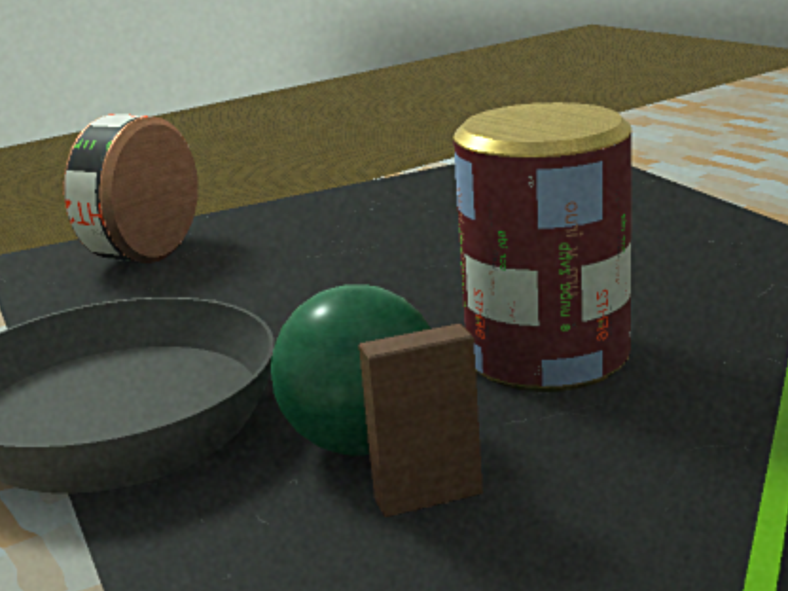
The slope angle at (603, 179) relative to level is 90°.
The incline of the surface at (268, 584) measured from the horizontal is 0°.
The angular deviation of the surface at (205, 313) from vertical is 15°.
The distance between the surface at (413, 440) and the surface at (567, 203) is 11.9 centimeters.
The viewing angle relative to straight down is 68°.
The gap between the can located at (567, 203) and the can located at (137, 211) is 22.6 centimeters.
